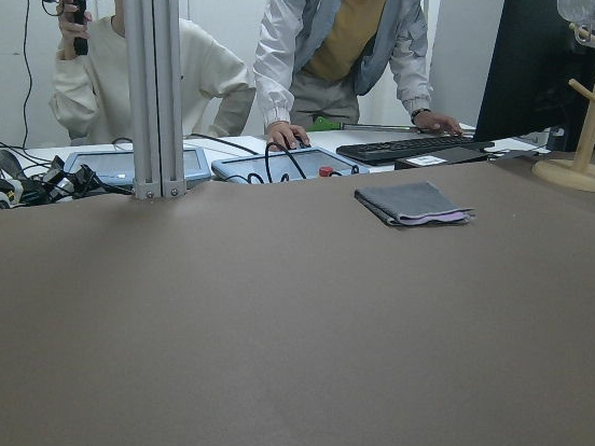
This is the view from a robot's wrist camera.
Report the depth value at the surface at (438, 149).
131.4 centimetres
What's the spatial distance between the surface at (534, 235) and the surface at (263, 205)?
35.0 centimetres
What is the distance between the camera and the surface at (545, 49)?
99.0 centimetres
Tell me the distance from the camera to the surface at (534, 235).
63.9 centimetres
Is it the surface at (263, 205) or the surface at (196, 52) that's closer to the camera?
the surface at (263, 205)
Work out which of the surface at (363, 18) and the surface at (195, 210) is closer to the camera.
the surface at (195, 210)
